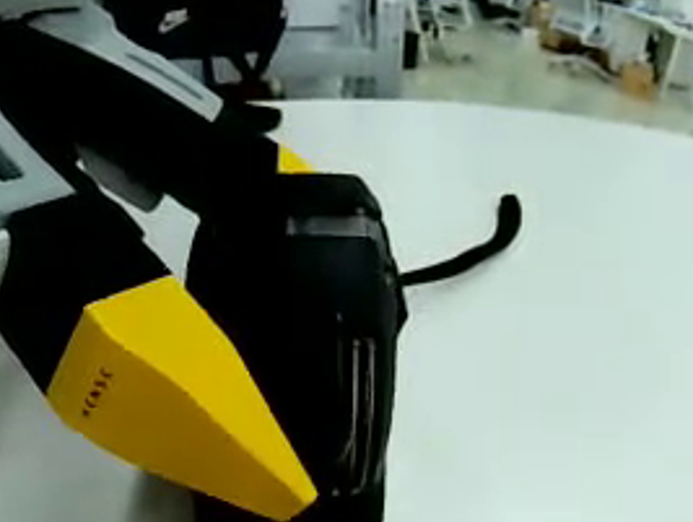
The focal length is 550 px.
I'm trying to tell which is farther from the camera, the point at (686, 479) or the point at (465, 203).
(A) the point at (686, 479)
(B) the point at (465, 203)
(B)

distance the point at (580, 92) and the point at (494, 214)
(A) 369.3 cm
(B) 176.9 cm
(A)

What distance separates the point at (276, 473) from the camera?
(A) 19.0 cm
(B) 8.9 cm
(B)

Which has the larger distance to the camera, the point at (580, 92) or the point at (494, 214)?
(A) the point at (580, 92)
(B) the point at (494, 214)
(A)

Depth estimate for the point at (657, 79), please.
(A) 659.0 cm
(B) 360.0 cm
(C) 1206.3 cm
(B)

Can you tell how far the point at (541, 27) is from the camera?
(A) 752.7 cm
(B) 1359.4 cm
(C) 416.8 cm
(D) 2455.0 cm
(C)

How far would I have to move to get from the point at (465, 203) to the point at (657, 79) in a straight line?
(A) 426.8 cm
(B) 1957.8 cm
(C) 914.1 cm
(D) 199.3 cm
(A)

